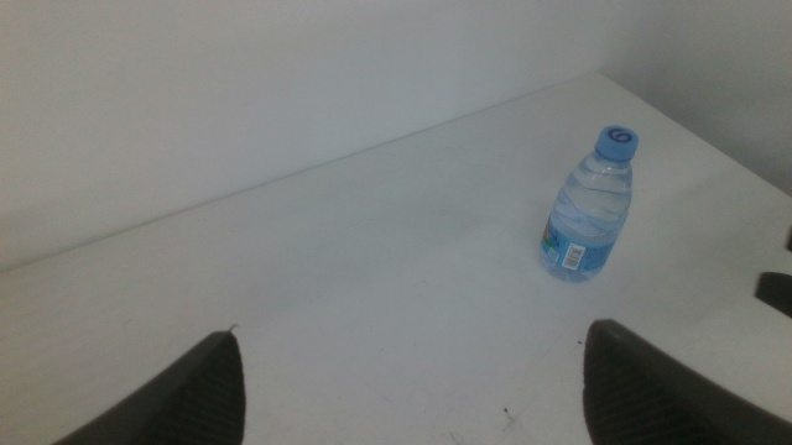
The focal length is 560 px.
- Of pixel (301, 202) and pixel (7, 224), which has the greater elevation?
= pixel (7, 224)
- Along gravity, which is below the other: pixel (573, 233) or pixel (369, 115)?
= pixel (369, 115)
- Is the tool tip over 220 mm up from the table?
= yes
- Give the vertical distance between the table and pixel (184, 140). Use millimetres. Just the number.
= 88
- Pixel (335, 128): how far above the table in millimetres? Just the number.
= 45
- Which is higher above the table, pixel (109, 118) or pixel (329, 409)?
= pixel (109, 118)
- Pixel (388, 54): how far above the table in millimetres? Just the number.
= 122
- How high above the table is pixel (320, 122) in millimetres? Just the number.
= 60
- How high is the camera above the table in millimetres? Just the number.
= 437
